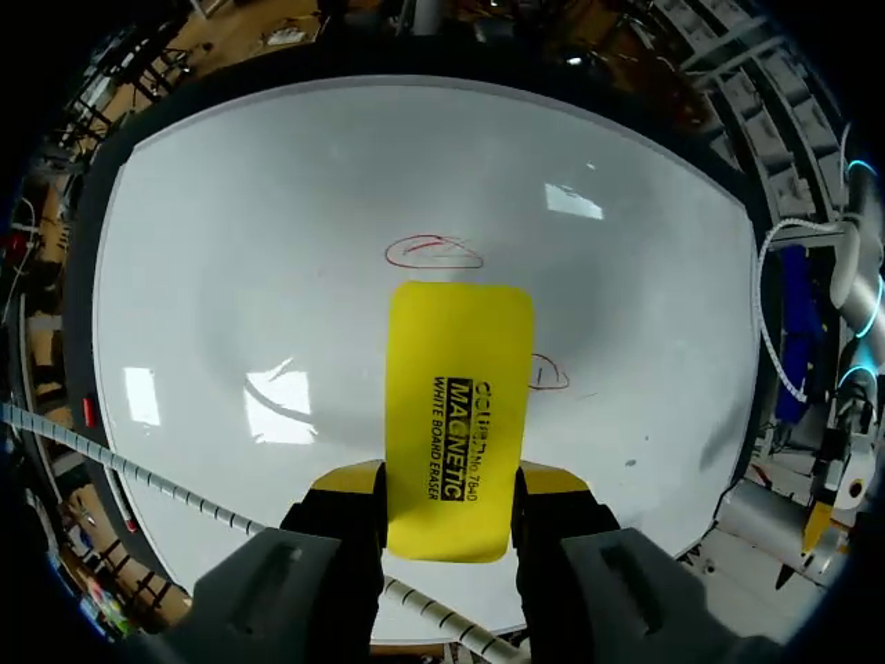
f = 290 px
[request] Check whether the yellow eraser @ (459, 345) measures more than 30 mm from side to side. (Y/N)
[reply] Y
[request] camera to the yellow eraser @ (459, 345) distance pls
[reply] 3.5 in
